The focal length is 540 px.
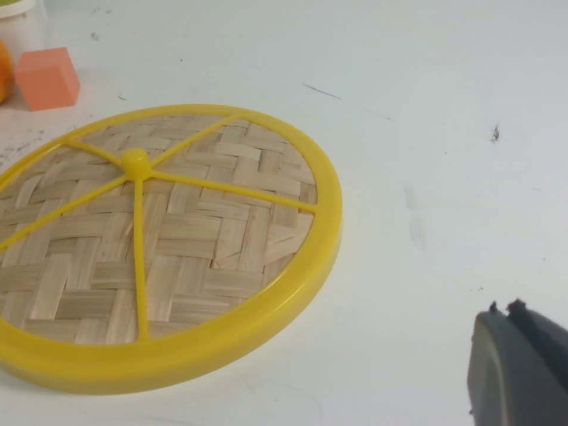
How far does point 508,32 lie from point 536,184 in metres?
0.199

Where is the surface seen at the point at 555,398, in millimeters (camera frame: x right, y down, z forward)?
(39, 27, 77)

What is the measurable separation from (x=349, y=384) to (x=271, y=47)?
338 mm

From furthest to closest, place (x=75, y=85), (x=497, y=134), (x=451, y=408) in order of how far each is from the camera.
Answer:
(x=75, y=85)
(x=497, y=134)
(x=451, y=408)

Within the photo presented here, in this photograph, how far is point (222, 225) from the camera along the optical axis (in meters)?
0.284

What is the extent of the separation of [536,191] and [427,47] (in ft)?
0.625

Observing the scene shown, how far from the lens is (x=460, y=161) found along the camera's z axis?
0.343 meters

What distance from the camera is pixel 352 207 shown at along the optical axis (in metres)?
0.323

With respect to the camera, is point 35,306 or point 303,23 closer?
point 35,306

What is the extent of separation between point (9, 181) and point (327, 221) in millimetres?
204

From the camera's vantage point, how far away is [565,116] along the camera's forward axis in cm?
36.6

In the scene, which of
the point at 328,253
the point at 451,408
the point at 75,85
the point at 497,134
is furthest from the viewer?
the point at 75,85

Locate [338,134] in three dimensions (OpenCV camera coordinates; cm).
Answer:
(3.9, -5.5, 37.8)

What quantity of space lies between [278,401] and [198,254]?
0.082m

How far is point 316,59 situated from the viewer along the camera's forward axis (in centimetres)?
46.2

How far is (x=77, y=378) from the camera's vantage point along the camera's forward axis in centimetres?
23.8

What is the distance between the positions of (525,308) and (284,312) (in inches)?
4.54

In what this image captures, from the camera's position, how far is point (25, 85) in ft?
1.406

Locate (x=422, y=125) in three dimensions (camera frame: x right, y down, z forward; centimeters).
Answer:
(9.7, -6.2, 37.6)

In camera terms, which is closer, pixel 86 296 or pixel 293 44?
pixel 86 296

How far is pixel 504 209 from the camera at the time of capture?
0.309 metres

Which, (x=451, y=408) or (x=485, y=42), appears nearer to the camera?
(x=451, y=408)

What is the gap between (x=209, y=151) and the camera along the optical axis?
33.2 centimetres
